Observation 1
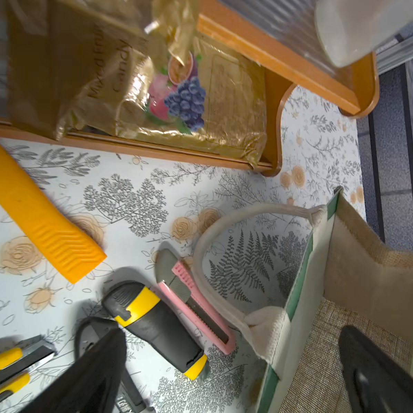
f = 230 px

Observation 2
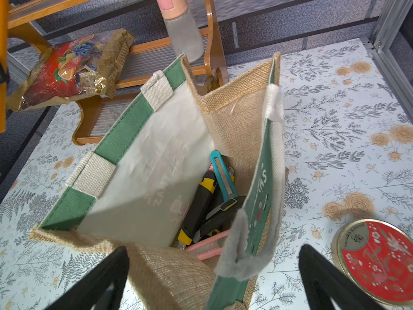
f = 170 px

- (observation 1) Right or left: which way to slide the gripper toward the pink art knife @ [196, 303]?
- Left
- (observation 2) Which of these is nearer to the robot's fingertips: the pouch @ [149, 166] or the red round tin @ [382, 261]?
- The pouch
